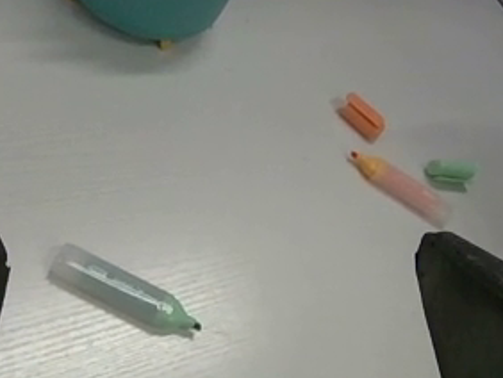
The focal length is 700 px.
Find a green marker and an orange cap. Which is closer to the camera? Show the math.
Green marker: pixel (118, 291), depth ≈ 43.9 cm
Orange cap: pixel (357, 109), depth ≈ 63.0 cm
Depths: 43.9 < 63.0
Closer to the camera: green marker
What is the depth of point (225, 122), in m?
0.576
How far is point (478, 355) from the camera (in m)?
0.115
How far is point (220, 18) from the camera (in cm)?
65.1
